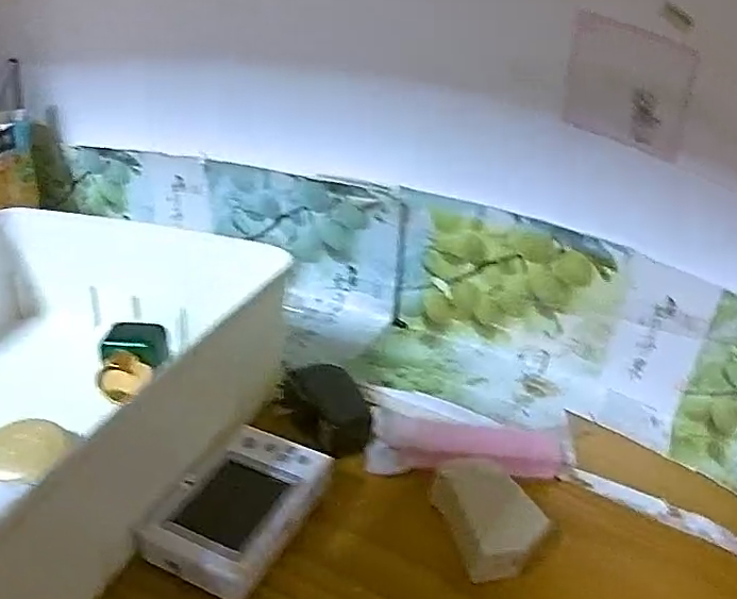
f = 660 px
The distance between the camera and pixel 550,46 comes out to 0.358 m.
In camera coordinates, pixel 587,378 has a depth of 0.433 m.
The depth of pixel 593,49 is 0.349 m.
In camera coordinates, pixel 30,560 has a depth of 0.193 m.
